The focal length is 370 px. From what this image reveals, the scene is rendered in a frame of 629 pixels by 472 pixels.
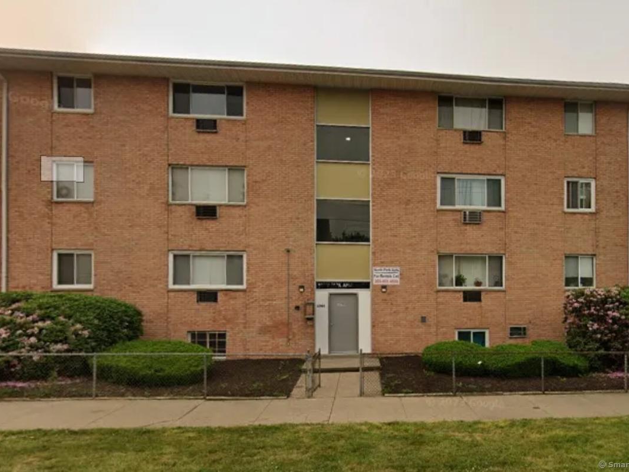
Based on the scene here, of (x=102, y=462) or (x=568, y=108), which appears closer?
(x=102, y=462)

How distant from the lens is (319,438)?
5.79 meters

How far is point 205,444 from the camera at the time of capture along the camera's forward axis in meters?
5.71

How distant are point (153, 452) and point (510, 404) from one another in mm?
6458

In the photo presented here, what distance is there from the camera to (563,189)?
12.4 metres

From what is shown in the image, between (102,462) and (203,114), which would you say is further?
(203,114)

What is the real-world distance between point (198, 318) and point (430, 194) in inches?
342

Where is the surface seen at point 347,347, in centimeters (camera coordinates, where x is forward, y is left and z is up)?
(1225, -113, -370)

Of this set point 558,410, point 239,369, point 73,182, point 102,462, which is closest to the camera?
point 102,462

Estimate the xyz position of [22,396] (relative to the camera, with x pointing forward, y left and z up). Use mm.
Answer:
(8192, 6183, -3418)

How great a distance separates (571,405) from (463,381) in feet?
7.32

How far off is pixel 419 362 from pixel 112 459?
8.23 metres

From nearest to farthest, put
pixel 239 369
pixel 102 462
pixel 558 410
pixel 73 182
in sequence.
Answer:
1. pixel 102 462
2. pixel 558 410
3. pixel 239 369
4. pixel 73 182

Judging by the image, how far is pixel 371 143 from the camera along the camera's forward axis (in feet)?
41.1

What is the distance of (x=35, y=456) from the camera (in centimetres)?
542

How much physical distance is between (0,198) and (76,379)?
6.70m

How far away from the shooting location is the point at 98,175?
40.0ft

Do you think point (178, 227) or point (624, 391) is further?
point (178, 227)

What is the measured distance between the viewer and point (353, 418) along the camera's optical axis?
6.71 m

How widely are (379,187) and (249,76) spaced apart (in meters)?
5.57

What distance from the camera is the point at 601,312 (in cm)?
943

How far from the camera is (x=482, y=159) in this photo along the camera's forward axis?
41.0 feet

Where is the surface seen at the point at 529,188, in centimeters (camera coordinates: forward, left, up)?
(1241, -745, 163)
